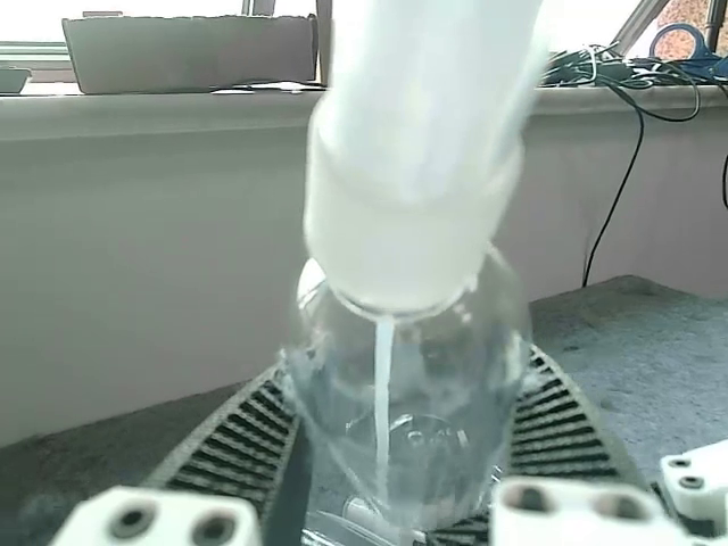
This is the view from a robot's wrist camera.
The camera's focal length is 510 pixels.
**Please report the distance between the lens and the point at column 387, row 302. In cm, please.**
8.9 cm.

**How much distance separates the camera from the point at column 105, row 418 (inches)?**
17.4 in.

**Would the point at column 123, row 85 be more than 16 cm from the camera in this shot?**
Yes.

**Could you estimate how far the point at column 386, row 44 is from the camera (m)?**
0.060 m.

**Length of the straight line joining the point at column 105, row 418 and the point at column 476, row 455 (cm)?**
42.4 cm.

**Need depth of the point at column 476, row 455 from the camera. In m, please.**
0.109 m.

